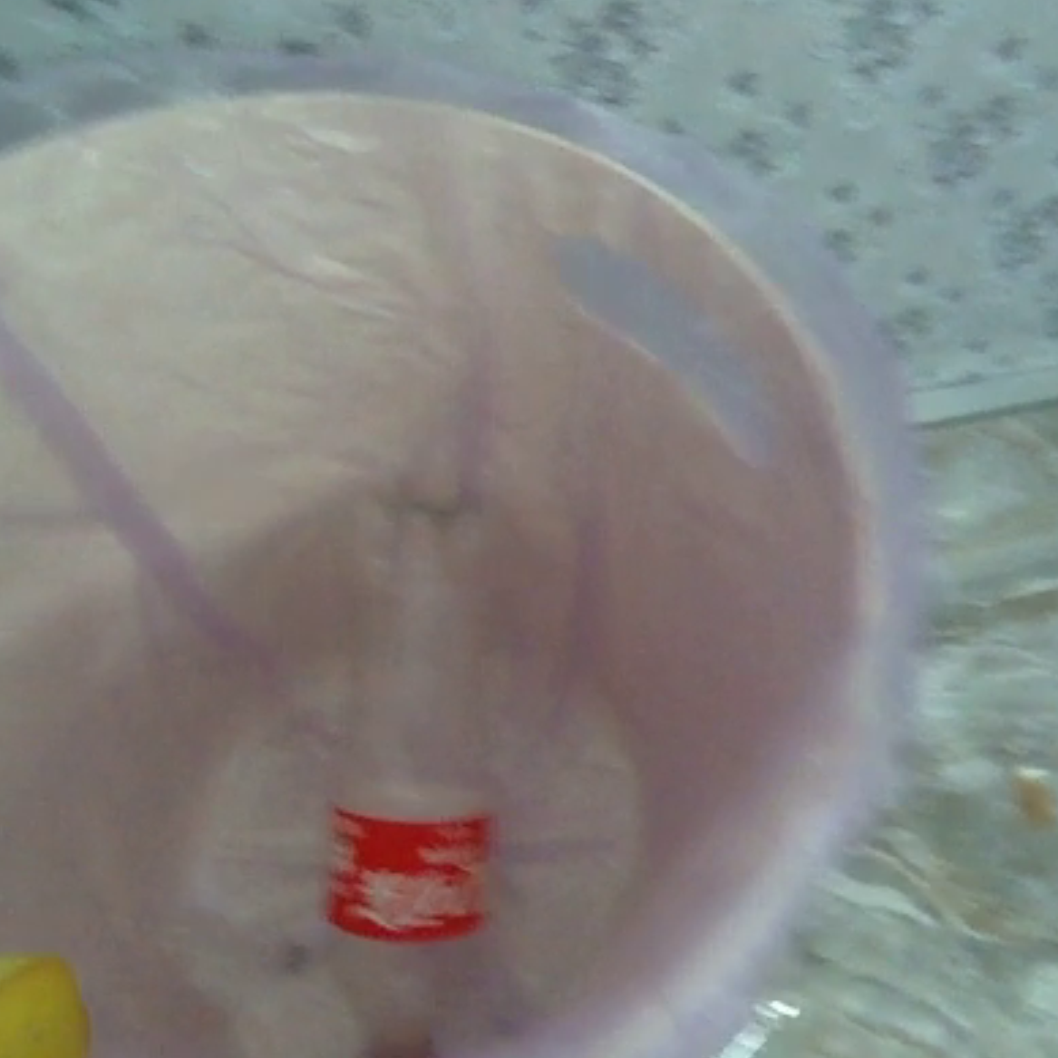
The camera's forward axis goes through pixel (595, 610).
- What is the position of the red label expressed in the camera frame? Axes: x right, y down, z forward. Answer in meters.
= (-0.068, 0.093, 0.385)
